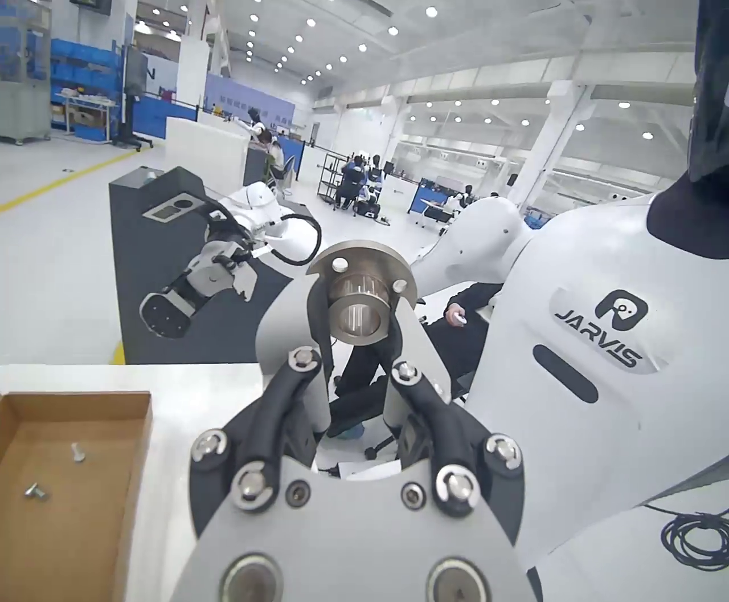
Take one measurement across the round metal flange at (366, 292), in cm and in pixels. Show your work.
Real size ~ 5.2 cm
Endpoints: (347, 241), (384, 339)
Size in the image = sqrt((384 - 347)**2 + (339 - 241)**2) = 105 px
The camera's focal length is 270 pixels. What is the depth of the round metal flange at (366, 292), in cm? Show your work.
Distance = focal length * real size / size in the image = 270 * 5.2 / 105 = 13.4 cm
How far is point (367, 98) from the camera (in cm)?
649.4
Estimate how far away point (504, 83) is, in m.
5.203
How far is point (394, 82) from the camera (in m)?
6.436
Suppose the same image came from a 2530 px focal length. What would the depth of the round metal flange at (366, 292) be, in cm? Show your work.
Distance = focal length * real size / size in the image = 2530 * 5.2 / 105 = 125.3 cm
